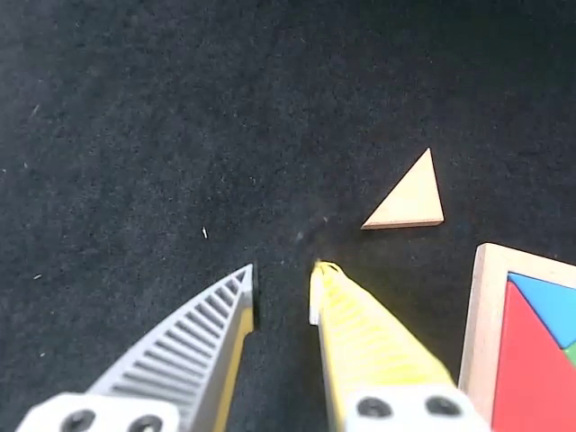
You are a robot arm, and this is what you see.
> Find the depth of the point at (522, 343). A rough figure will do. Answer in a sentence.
From the lens, the point at (522, 343) is about 160 millimeters away.
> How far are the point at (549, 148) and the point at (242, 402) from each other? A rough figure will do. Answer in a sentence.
The distance of the point at (549, 148) from the point at (242, 402) is about 178 millimeters.
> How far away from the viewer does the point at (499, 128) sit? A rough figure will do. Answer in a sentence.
The point at (499, 128) appears at a camera distance of 195 millimeters.
